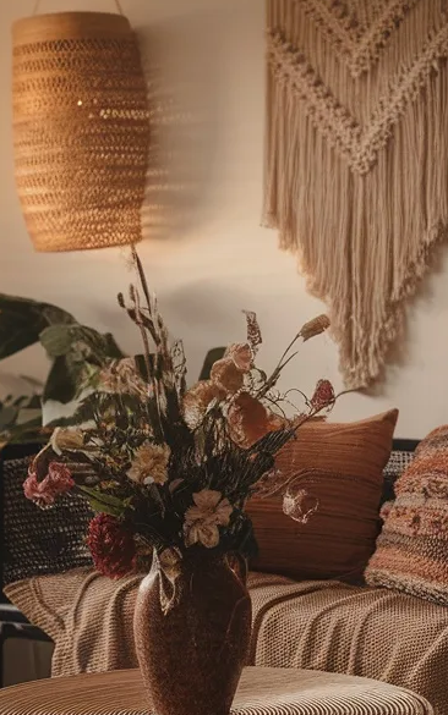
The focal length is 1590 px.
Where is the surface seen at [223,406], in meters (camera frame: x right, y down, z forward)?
(0.00, 0.08, 2.44)

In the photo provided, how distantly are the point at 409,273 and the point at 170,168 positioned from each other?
80cm

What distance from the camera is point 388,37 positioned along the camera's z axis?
3997 mm

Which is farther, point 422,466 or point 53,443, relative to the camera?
point 422,466

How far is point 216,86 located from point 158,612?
86.7 inches

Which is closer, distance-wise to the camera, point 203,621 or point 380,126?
point 203,621

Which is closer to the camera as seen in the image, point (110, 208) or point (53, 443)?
point (53, 443)

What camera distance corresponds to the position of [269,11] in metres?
4.18

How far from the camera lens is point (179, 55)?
4.37 m

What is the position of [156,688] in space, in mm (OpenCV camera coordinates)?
(-105, 510, 2435)

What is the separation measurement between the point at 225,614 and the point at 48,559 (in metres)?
1.51

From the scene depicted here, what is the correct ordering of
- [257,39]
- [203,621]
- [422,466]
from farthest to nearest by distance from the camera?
1. [257,39]
2. [422,466]
3. [203,621]

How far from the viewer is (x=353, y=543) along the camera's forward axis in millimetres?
3702

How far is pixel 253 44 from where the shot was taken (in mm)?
4249

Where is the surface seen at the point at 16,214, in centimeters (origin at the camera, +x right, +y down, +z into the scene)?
(-60, -41, 469)

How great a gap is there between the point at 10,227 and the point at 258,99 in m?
0.90

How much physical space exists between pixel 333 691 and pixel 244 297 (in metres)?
1.82

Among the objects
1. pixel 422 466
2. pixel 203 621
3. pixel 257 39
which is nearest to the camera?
pixel 203 621

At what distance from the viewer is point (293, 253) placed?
4.19 metres

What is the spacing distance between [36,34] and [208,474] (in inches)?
85.5

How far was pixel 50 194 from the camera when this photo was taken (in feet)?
14.1

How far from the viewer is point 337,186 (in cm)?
409

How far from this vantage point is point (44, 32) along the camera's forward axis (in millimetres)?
4253
